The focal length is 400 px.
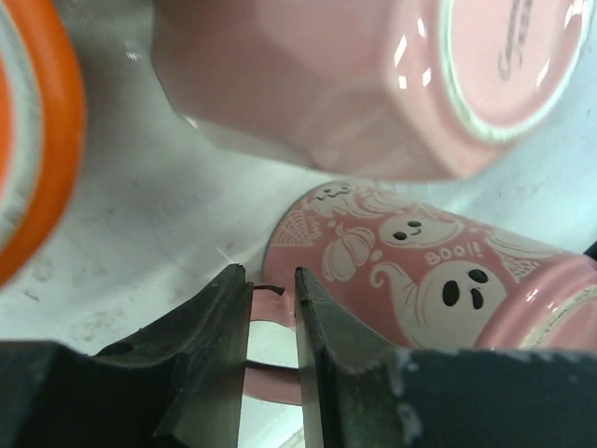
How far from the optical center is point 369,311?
0.14m

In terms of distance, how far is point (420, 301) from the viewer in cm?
13.1

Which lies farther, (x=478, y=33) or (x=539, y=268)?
(x=539, y=268)

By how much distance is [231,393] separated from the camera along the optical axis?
11.3 centimetres

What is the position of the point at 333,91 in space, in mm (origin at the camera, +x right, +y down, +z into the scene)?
(7, -25, 78)

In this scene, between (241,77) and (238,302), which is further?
(238,302)

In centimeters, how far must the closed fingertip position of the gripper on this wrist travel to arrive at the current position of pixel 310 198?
6.0

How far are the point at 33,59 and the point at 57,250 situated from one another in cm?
10.7

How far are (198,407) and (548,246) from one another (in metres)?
0.12

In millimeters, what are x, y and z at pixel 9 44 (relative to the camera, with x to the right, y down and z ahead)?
(-43, -27, 58)

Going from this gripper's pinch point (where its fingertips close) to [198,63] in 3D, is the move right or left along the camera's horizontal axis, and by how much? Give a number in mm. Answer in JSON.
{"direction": "left", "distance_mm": 18}

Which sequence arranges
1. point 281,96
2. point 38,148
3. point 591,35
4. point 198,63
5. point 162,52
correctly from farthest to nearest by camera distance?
point 591,35
point 162,52
point 198,63
point 281,96
point 38,148

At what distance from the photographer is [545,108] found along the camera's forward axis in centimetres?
9.0

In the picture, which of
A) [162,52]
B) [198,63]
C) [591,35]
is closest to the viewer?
[198,63]

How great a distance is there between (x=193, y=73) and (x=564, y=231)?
0.37 m

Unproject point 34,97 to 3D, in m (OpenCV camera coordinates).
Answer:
(-0.042, -0.020, 0.062)

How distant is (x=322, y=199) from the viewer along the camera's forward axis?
19.3 centimetres

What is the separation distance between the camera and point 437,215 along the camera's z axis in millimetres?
163

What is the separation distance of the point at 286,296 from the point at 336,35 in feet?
0.45

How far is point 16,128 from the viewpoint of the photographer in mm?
62

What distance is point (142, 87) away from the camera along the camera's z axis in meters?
0.15

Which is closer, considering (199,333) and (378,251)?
(199,333)

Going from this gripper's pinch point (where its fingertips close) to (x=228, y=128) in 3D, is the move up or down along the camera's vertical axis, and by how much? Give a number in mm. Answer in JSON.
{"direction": "up", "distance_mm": 50}

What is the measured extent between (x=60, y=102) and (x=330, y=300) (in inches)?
2.96

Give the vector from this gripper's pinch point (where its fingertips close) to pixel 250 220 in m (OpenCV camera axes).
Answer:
(-0.012, -0.020, 0.041)

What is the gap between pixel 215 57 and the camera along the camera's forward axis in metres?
0.11

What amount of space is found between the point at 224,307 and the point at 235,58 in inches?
2.41
